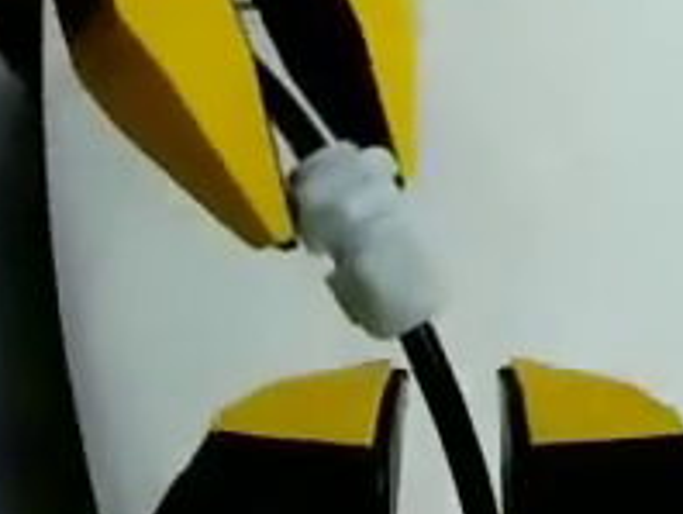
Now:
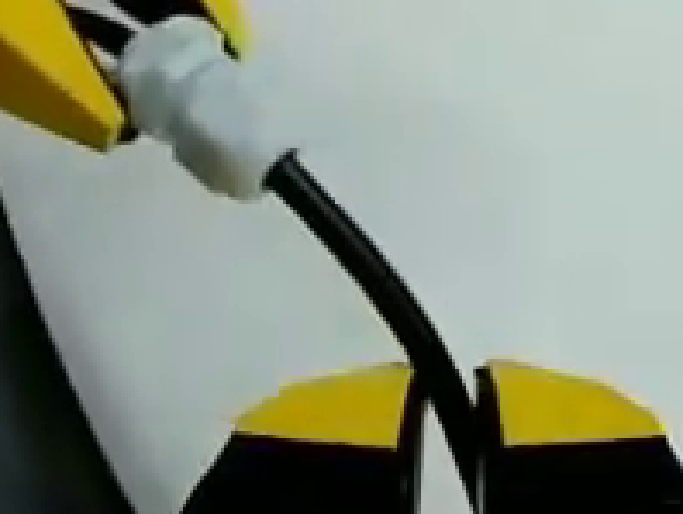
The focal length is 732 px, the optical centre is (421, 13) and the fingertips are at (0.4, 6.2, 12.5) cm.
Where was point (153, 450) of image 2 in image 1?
[126, 432]
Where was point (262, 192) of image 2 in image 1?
[393, 340]
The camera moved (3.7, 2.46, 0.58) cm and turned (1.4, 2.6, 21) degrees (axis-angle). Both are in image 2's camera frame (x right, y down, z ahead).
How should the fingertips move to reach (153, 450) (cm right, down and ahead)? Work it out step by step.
Match in image 1: (126, 432)
Lens distortion: too large to triangulate
Estimated depth ≈ 23.3 cm
Right of the camera ≈ -10.4 cm
Down from the camera ≈ 16.9 cm
Offset = (right, down, depth) - fingertips = (-10.4, 16.9, 23.3) - (0.4, 6.2, 12.5) = (-10.8, 10.7, 10.8) cm
Between the fingers? no
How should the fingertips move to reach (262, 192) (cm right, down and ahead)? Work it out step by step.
Match in image 1: (393, 340)
Lens distortion: large, but it has little effect on this depth
Corrected for the turn = (393, 340) rotated by (-1.4, -2.6, -21) degrees = (484, 355)
Parallax in x = 484 - 262 = 222 px
Pixels from centre = 484 - 421 = 63 px
Depth = (focal length * move right - pixels from centre * move ahead) / parallax = (732 * 3.7 - 63 * 0.58) / 222 = (2708.4 - 36.54) / 222 = 2671.86 / 222 = 12.0 cm
Right of the camera ≈ -2.7 cm
Down from the camera ≈ 3.1 cm
Offset = (right, down, depth) - fingertips = (-2.7, 3.1, 12.0) - (0.4, 6.2, 12.5) = (-3.1, -3.1, -0.5) cm
Between the fingers? no
